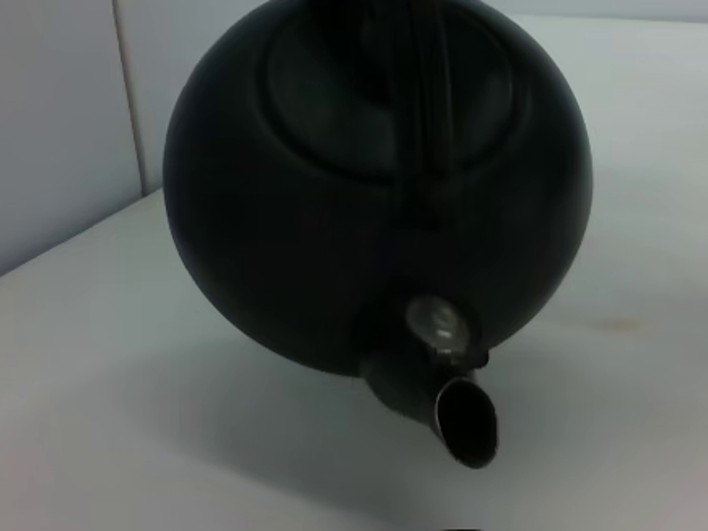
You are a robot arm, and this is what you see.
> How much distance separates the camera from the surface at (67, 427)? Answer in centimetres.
34.7 centimetres
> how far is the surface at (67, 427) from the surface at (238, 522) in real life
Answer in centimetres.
8.4 centimetres
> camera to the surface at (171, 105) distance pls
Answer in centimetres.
53.8 centimetres
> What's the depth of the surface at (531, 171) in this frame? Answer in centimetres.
25.2 centimetres
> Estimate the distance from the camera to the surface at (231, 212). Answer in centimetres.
25.8 centimetres
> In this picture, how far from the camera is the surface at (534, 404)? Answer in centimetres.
34.2 centimetres
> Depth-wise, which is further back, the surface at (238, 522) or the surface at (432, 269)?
the surface at (238, 522)
